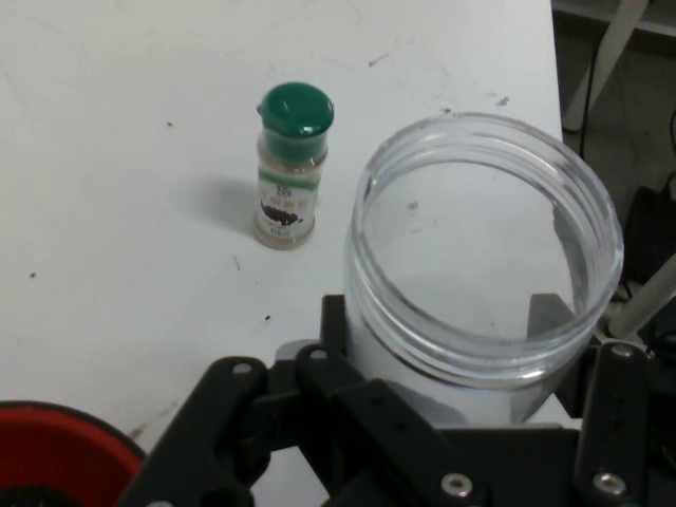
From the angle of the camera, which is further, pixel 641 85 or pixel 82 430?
pixel 641 85

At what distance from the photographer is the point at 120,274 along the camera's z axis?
1.226 ft

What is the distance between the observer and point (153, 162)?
421 millimetres

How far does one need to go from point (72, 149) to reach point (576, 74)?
1211mm

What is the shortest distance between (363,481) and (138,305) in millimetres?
284

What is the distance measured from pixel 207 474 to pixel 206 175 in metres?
0.333

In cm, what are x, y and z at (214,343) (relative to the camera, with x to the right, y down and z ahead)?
(-6.9, 5.1, 35.7)

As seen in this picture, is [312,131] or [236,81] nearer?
[312,131]

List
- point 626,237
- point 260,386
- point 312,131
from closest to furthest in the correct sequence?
point 260,386 < point 312,131 < point 626,237

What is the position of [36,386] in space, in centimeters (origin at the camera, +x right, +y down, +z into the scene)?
(-15.7, 6.9, 33.4)

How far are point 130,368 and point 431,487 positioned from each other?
282mm

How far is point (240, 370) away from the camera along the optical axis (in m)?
0.139

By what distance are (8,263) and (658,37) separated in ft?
4.840

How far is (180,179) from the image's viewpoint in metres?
0.416

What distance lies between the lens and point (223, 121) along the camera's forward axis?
1.468ft

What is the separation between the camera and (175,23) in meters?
0.497

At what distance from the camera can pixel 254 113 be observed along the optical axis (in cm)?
45.5

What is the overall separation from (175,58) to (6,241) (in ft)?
0.605

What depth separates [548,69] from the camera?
51.8 centimetres

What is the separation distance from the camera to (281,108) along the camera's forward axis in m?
0.318

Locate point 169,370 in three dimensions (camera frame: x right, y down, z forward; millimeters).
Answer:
(-91, 63, 346)

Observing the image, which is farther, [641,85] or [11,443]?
[641,85]

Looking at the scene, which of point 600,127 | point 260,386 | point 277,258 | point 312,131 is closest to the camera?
point 260,386
